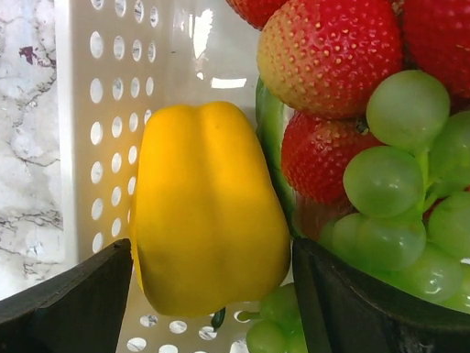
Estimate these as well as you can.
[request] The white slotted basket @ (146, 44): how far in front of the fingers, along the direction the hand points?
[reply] 7.0 centimetres
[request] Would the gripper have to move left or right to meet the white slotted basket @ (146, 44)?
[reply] Left
